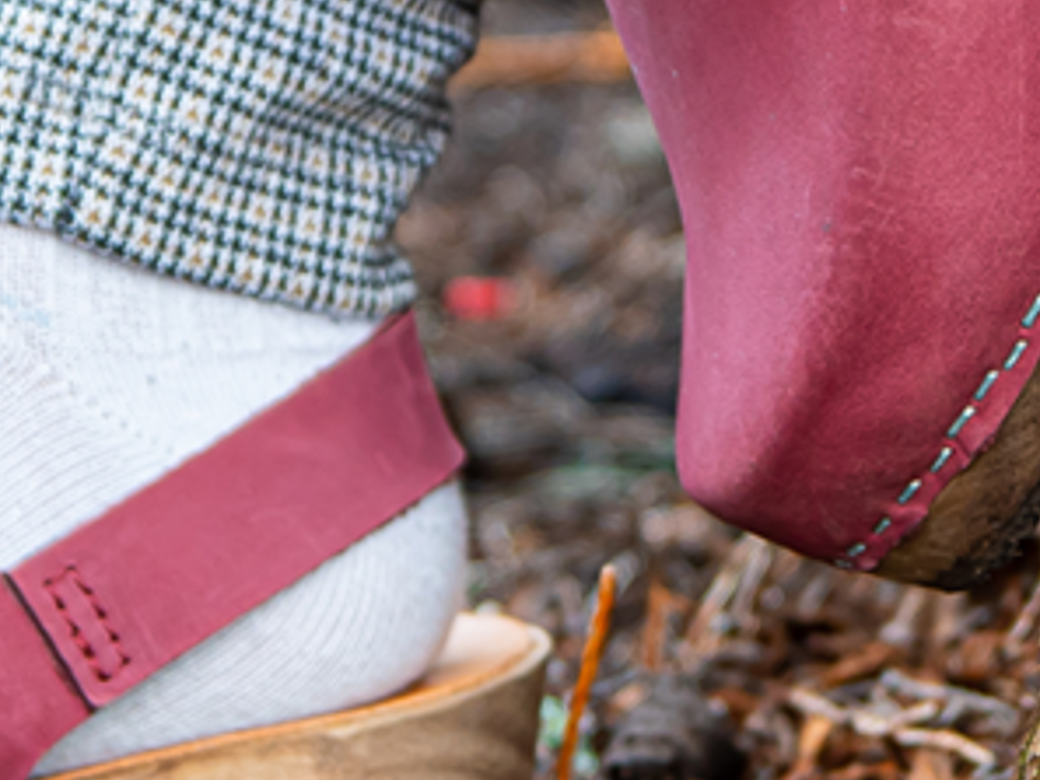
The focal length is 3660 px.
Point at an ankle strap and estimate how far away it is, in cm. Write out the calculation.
Location: (243, 519)
Edge pixels: (54, 648), (432, 390)
Size in the image = √((432 - 54)² + (648 - 390)²) = 458 px
True size ≈ 7.0 cm
Distance from the camera = focal length · true size / size in the image = 3660 · 7.0 / 458 = 55.9 cm
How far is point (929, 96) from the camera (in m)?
0.485
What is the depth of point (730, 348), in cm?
50.8
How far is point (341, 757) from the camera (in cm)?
56.4
